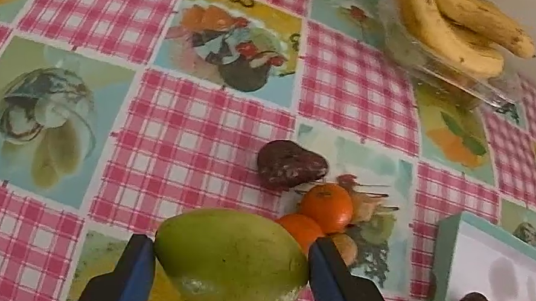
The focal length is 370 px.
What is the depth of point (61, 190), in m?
0.226
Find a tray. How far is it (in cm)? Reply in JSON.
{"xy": [517, 267], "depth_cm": 29.4}
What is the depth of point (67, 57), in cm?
26.9
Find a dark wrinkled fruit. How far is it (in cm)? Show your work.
Location: (291, 166)
Edge pixels: (283, 140), (298, 186)
Apparent size = sqrt((298 - 283)^2 + (186 - 140)^2) = 48 px
Physical size: about 3.3 cm
Depth = focal length * physical size / apparent size = 370 * 3.3 / 48 = 25.4 cm
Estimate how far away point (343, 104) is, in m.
0.312
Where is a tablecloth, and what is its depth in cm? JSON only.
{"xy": [28, 234], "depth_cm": 20.8}
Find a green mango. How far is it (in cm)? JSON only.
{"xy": [230, 273], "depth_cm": 10.6}
